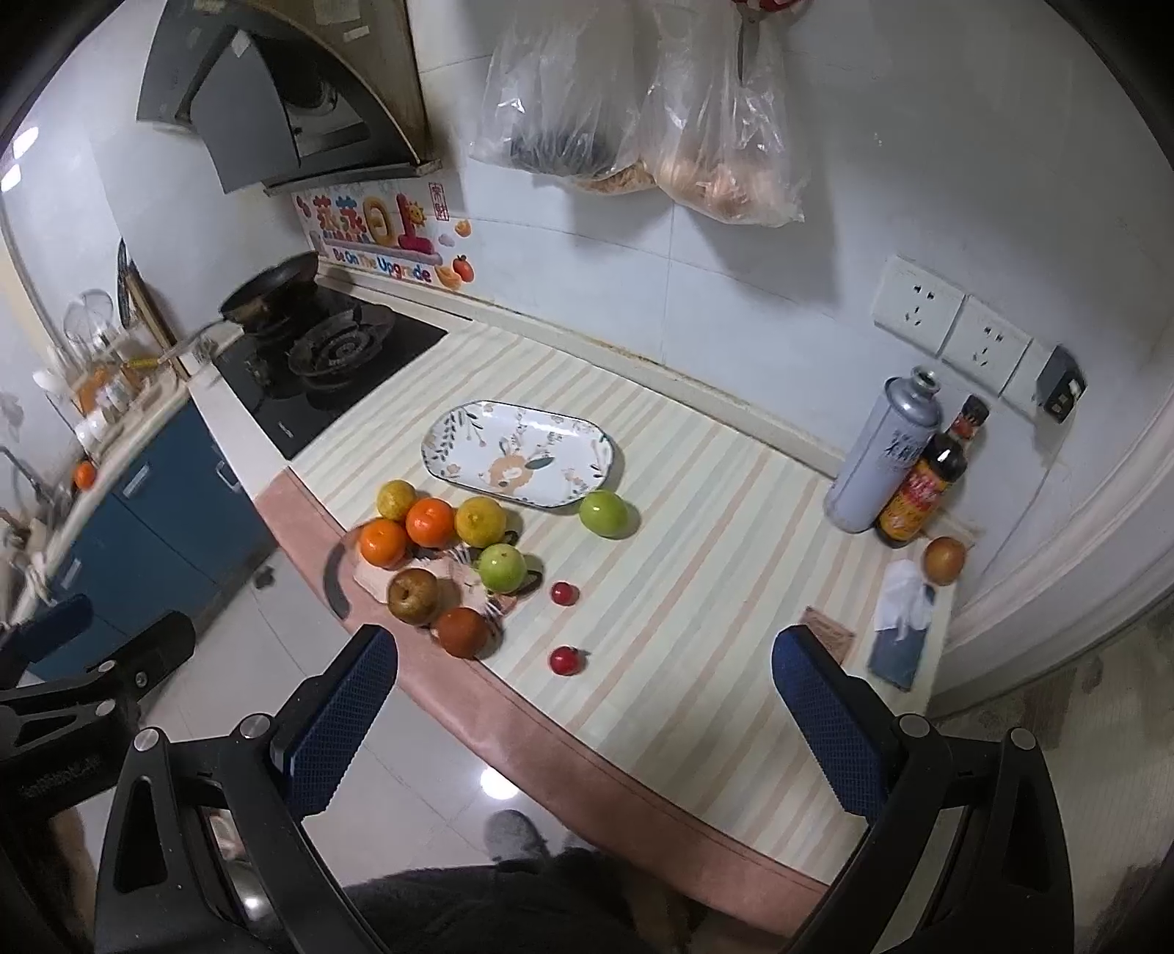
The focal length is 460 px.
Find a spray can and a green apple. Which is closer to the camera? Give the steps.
Spray can: at (881, 456), depth: about 42.7 cm
Green apple: at (503, 567), depth: about 48.4 cm
Compare the depths: 42.7 < 48.4
Closer to the camera: spray can
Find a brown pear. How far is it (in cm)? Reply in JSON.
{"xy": [413, 595], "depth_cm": 46.1}
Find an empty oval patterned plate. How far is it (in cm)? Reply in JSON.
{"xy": [522, 453], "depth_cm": 63.1}
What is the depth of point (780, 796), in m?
0.362
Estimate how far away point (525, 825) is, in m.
0.931
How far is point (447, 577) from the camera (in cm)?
53.2
